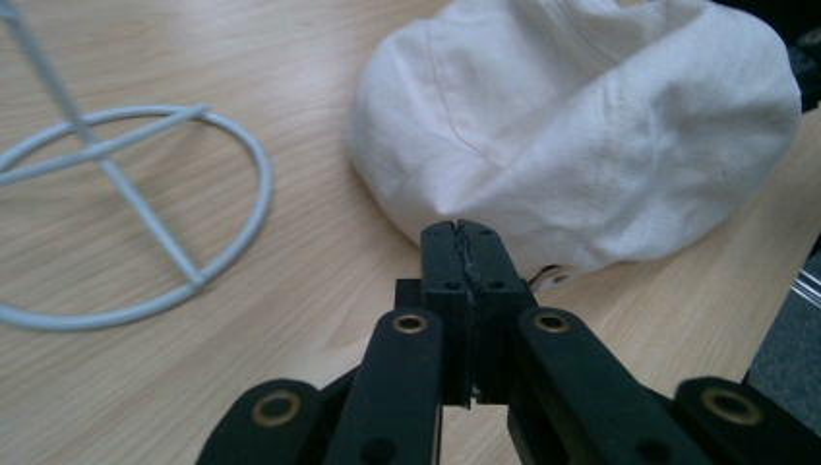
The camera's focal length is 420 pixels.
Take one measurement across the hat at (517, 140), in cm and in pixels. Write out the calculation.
Actual size ≈ 20.0 cm
Edges: (347, 140), (790, 140)
Apparent size = 790 - 347 = 443 px
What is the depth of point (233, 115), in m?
0.252
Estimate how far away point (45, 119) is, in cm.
23.3
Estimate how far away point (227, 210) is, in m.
0.210
